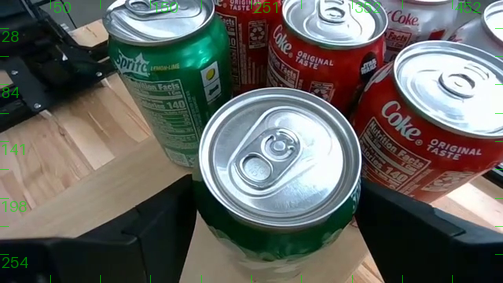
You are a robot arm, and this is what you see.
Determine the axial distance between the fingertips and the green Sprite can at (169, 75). 1.3 in
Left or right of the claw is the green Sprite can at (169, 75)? Left
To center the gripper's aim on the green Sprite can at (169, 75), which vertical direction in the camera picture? Up
